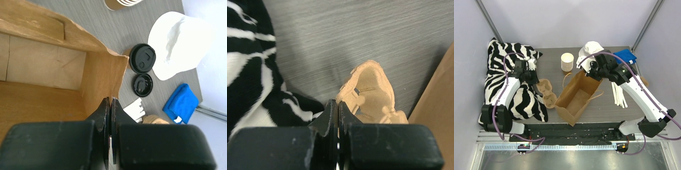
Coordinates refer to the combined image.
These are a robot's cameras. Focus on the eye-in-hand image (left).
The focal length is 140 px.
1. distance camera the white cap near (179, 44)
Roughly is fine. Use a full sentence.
In camera coordinates, the white cap near (179, 44) has a depth of 440 millimeters.
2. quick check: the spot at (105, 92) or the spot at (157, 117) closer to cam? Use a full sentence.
In the depth comparison of the spot at (105, 92) and the spot at (157, 117), the closer one is the spot at (105, 92).
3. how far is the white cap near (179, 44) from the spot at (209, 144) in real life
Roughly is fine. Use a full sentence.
The straight-line distance between the spot at (209, 144) and the white cap near (179, 44) is 432 millimeters.
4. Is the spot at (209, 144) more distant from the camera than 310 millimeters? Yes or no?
yes
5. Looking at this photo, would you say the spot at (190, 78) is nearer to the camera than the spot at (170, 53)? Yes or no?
no
